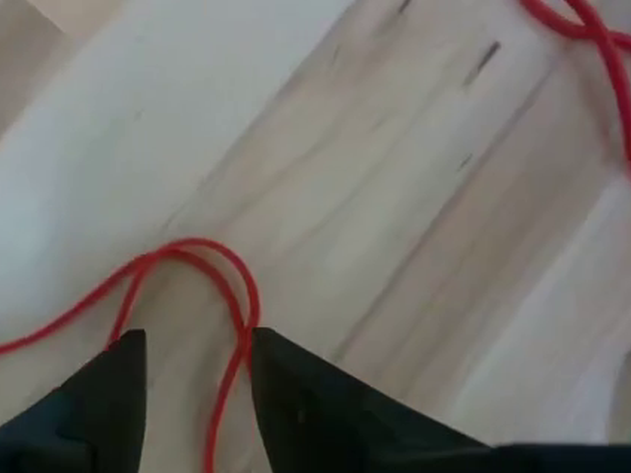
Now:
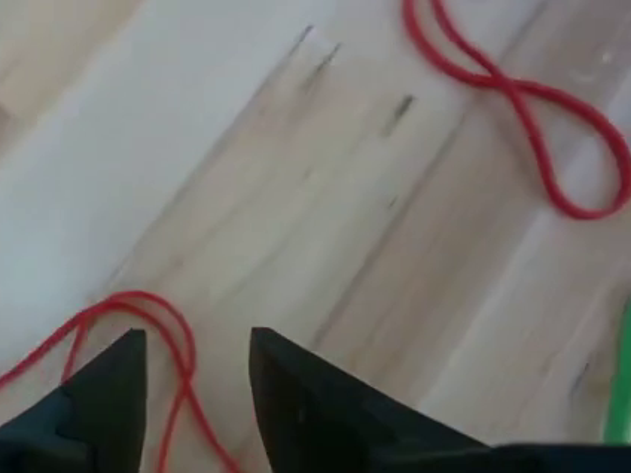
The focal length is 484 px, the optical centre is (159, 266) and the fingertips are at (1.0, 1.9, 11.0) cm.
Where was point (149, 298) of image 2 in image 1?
[211, 246]
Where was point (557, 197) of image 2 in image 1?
out of view
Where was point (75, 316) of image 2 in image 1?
[129, 263]
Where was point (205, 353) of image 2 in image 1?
[269, 306]
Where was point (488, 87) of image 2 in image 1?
[581, 37]
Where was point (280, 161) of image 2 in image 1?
[355, 106]
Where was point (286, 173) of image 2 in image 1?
[360, 119]
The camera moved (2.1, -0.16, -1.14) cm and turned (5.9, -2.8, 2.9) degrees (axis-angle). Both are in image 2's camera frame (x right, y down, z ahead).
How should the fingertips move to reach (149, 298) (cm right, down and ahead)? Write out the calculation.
Same point in image 1: (211, 246)
Lens distortion: small
With the camera's turn undone = (211, 246) rotated by (-5.9, 2.8, -2.9) degrees = (235, 293)
Parallax in x = 235 - 149 = 86 px
Pixels from centre = 235 - 159 = 76 px
Depth = (focal length * move right - pixels from centre * move ahead) / parallax = (484 * 2.1 - 76 * (-1.14)) / 86 = (1016.4 - (-86.64)) / 86 = 1103.04 / 86 = 12.8 cm
Right of the camera = (x - centre x) * depth / focal length = (149 - 159) * 12.8 / 484 = -0.3 cm
Down from the camera = (y - centre y) * depth / focal length = (298 - 266) * 12.8 / 484 = 0.8 cm
Offset = (right, down, depth) - fingertips = (-0.3, 0.8, 12.8) - (1.0, 1.9, 11.0) = (-1.3, -1.1, 1.8) cm
Would the fingertips close on that exact spot? no
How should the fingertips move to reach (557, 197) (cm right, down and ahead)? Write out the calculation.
Same point in image 1: out of view, so can't triangulate
Depth ~ 14.1 cm
Right of the camera ~ 11.8 cm
Down from the camera ~ -2.1 cm
Offset = (right, down, depth) - fingertips = (11.8, -2.1, 14.1) - (1.0, 1.9, 11.0) = (10.8, -4.0, 3.1) cm
Would the fingertips close on that exact spot? no
